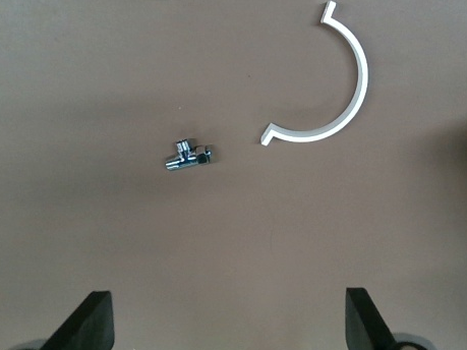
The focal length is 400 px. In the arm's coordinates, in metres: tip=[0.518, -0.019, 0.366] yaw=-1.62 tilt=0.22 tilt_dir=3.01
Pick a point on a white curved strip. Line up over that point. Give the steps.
White curved strip: pixel (275, 131)
Going straight down, the gripper lands at: (253, 109)
Gap right in the picture ≈ 0.027 m
Gap up in the picture ≈ -0.027 m
Picture right, in the arm's axes = (cos(yaw), sin(yaw)) = (cos(-1.62), sin(-1.62)) = (-0.049, -0.999)
Picture up, in the arm's axes = (-sin(yaw), cos(yaw)) = (0.999, -0.049)
Move = gap right × picture right + gap up × picture up = 0.027 × (-0.049, -0.999) + (-0.027) × (0.999, -0.049) = (-0.028, -0.026) m
Goal = tip + move = (0.518, -0.019) + (-0.028, -0.026) = (0.490, -0.045) m
Distance to move = √((-0.028)² + (-0.026)²) = 0.038 m
Lined up before the move (within 0.02 m)? 0.038 ≥ 0.02, so no
